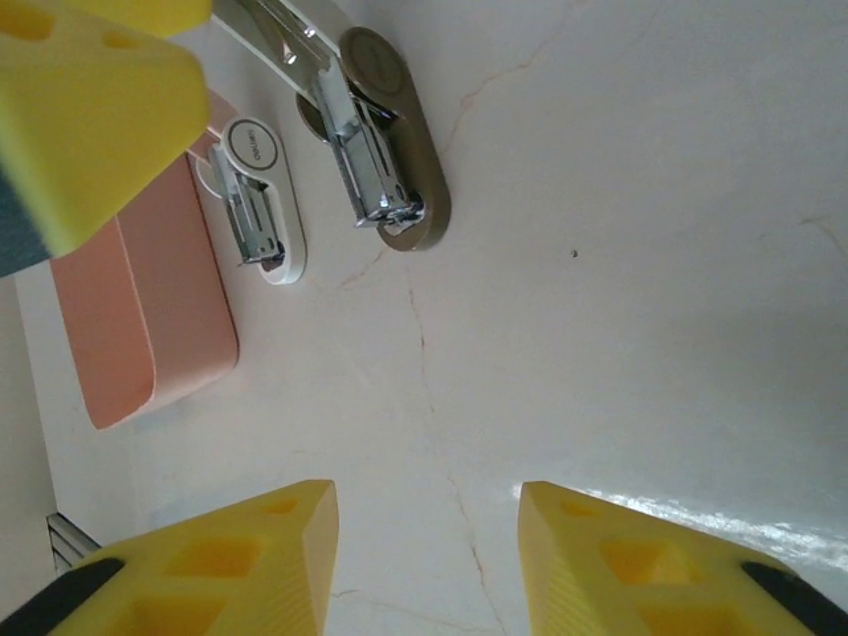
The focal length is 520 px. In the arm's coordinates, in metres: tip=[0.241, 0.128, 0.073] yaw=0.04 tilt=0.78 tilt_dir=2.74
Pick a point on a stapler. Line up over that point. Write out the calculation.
Stapler: pixel (349, 76)
Where the gripper would land: (583, 416)
Gap right in the image ≈ -0.063 m
Gap up in the image ≈ 0.093 m
Image right, in the arm's axes = (cos(yaw), sin(yaw)) = (cos(0.04), sin(0.04)) = (0.999, 0.040)
Image up, in the arm's axes = (-sin(yaw), cos(yaw)) = (-0.040, 0.999)
Move = gap right * image right + gap up * image up = -0.063 * (0.999, 0.040) + 0.093 * (-0.040, 0.999) = (-0.067, 0.090) m
Goal = tip + move = (0.241, 0.128) + (-0.067, 0.090) = (0.174, 0.218) m
Distance to move = sqrt((-0.067)^2 + 0.090^2) = 0.112 m
Lined up before the move (within 0.02 m)? 0.112 >= 0.02, so no
